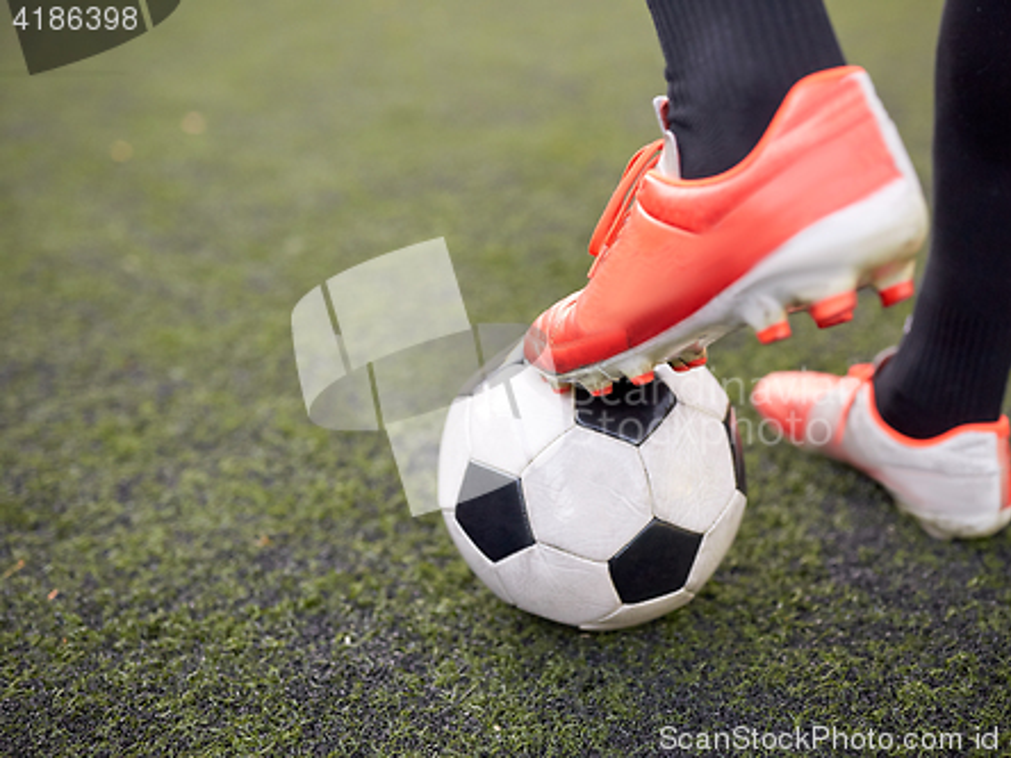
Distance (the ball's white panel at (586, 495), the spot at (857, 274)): 27.2 centimeters
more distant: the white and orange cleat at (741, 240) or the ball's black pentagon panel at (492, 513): the ball's black pentagon panel
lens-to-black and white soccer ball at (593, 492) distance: 85.4 centimeters
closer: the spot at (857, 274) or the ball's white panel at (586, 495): the spot at (857, 274)
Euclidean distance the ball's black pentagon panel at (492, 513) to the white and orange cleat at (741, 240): 29.7 centimeters
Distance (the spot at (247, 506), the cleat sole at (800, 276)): 61.9 centimeters
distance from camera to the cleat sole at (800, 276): 70.0 centimeters
